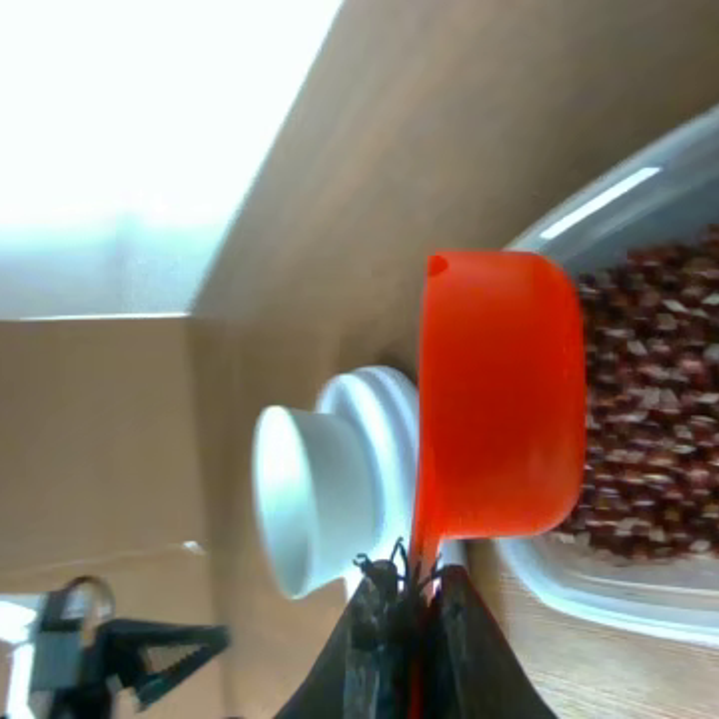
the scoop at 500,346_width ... 1.3in
